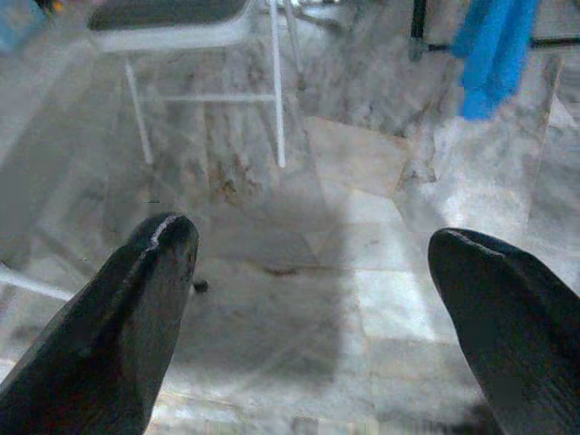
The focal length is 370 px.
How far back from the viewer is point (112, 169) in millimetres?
1060

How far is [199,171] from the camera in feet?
3.340

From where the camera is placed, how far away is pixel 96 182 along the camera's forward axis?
1.041 meters

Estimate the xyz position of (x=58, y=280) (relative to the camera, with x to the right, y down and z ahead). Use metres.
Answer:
(-0.576, 0.155, 0.893)

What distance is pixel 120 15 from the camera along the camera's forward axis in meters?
0.764

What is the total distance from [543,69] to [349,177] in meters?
0.669

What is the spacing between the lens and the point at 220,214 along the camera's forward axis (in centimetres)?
94.3

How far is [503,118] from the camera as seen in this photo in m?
0.984

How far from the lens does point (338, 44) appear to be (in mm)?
1222

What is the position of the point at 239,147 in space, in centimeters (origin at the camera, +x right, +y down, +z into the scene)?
(-15.2, -20.1, 104.8)

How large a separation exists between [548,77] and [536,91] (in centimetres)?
7.1

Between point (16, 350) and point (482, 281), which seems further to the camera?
point (16, 350)

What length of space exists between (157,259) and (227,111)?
111.6cm

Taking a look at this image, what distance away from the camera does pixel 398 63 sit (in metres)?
1.142

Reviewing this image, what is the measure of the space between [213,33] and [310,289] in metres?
0.564

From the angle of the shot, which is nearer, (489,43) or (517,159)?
(489,43)

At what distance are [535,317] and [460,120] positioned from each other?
106.6 cm

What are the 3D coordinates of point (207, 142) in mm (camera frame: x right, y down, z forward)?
(-248, -218, 1069)

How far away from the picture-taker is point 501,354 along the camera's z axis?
7.1 centimetres

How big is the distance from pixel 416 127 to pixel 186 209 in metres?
0.665

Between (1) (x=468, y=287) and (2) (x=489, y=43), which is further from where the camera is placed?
(2) (x=489, y=43)

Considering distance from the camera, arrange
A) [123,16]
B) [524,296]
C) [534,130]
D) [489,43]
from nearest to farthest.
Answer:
[524,296]
[489,43]
[123,16]
[534,130]

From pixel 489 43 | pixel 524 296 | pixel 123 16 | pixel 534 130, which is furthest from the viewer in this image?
pixel 534 130
